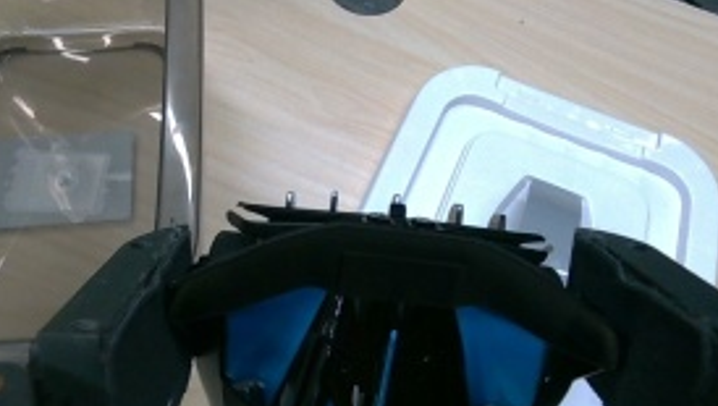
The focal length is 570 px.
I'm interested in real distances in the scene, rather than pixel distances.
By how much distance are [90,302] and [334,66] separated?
27.2 cm

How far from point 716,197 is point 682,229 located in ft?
0.087

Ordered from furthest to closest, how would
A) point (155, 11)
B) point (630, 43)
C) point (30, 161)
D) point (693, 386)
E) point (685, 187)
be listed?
point (630, 43), point (155, 11), point (685, 187), point (30, 161), point (693, 386)

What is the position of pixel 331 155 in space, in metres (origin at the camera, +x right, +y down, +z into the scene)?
(-0.015, -0.025, 0.300)

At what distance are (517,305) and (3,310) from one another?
25.0 centimetres

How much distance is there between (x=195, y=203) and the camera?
0.142 metres

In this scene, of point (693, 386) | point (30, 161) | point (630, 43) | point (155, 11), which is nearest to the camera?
point (693, 386)

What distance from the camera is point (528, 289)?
3.04 inches

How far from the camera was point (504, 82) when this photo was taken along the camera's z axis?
32.2 centimetres

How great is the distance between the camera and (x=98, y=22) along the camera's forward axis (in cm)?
31.9

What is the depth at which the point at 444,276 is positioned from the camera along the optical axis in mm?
77

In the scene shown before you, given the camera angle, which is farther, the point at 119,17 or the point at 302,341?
the point at 119,17

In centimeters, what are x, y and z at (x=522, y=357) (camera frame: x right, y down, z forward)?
(2.4, 2.3, 8.6)

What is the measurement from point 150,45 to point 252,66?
0.193ft

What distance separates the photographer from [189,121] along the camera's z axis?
0.149 m

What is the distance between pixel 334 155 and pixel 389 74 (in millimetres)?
63

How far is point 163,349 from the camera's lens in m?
0.079

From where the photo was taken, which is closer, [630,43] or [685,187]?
[685,187]

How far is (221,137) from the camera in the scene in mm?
297

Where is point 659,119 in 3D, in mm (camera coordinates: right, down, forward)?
(171, -48, 335)

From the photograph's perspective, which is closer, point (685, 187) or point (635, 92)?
point (685, 187)

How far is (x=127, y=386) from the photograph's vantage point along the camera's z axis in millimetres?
68

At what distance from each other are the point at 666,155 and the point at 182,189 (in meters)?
0.267
